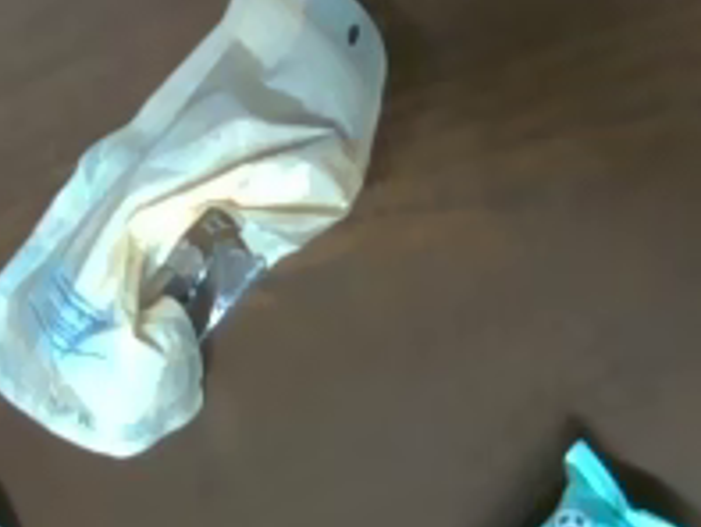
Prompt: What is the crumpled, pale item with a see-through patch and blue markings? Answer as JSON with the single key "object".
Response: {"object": "packet"}

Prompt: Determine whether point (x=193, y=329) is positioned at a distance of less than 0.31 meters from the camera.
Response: No

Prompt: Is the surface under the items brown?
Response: Yes, it is brown.

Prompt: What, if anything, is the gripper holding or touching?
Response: Nothing visible

